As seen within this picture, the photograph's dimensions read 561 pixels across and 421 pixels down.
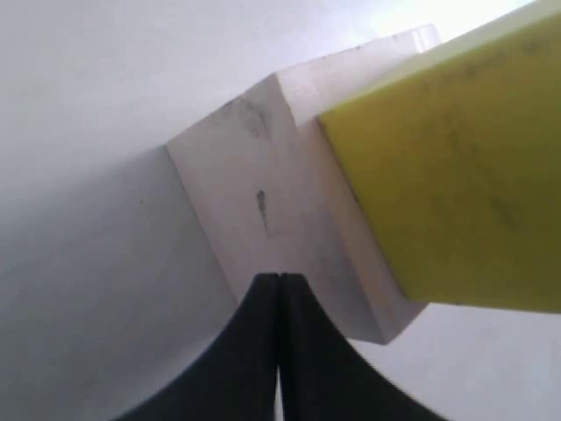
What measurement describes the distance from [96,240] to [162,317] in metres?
0.037

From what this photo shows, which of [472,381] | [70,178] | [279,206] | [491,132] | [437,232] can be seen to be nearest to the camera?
[491,132]

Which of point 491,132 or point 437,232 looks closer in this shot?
point 491,132

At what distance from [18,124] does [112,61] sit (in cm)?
4.2

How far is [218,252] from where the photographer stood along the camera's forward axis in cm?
17.5

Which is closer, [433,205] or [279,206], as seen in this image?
[433,205]

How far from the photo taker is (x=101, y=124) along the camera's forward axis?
0.161 m

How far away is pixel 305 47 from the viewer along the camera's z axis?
0.227 m

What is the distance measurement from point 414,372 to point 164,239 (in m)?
0.159

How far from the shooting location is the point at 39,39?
0.502 feet

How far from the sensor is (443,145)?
0.093 metres

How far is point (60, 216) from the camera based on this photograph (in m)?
0.148

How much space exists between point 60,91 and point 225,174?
67mm

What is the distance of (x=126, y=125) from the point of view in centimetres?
16.6

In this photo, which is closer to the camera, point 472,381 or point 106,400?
point 106,400

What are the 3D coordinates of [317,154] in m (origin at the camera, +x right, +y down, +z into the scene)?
(0.010, -0.010, 0.115)

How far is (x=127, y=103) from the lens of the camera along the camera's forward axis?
0.550 ft

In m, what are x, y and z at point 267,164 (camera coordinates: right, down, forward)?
(-0.003, -0.008, 0.127)

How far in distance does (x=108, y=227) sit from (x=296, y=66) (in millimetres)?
91

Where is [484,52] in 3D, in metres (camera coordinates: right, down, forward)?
(0.037, -0.025, 0.079)

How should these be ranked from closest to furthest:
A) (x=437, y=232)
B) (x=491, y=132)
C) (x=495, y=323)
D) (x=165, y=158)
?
1. (x=491, y=132)
2. (x=437, y=232)
3. (x=165, y=158)
4. (x=495, y=323)

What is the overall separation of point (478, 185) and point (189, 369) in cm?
6.8

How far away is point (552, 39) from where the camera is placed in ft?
0.231
